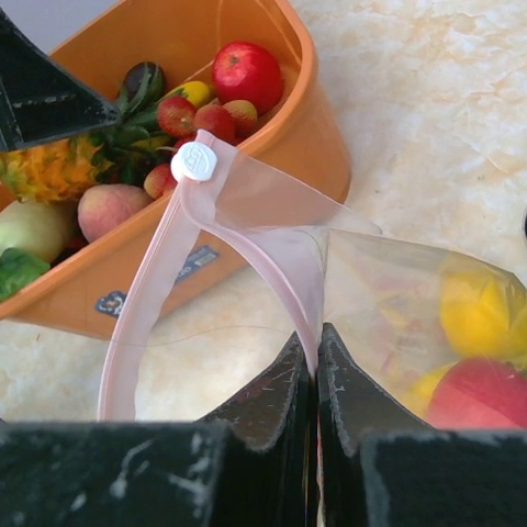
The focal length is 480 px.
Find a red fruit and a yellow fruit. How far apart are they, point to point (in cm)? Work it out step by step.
Red fruit: pixel (245, 66), depth ≈ 49.4 cm
Yellow fruit: pixel (193, 90), depth ≈ 51.6 cm
Gap across the image ≈ 6.3 cm
Depth gap = 51.6 - 49.4 = 2.2 cm
Total distance = √(gap across the image² + depth gap²) = √(6.3² + 2.2²) = 6.7 cm
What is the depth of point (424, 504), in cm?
3.0
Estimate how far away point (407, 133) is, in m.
0.50
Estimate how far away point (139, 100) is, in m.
0.47
